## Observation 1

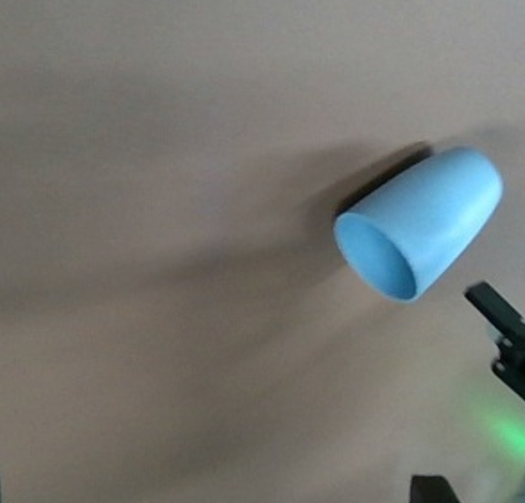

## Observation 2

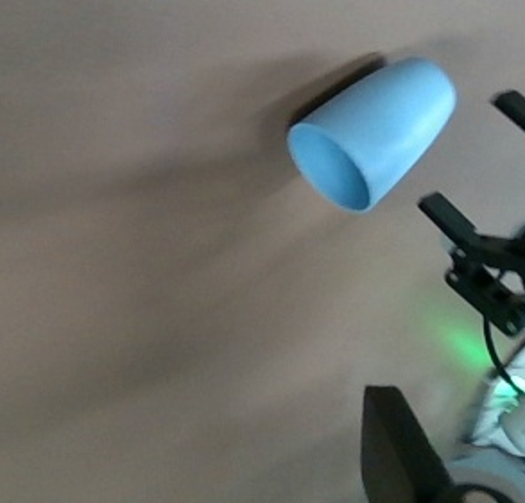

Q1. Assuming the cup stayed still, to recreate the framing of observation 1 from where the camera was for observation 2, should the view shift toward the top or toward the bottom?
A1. Toward the top

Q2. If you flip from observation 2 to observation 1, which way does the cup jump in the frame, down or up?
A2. Down

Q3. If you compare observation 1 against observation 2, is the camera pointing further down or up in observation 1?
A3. Up

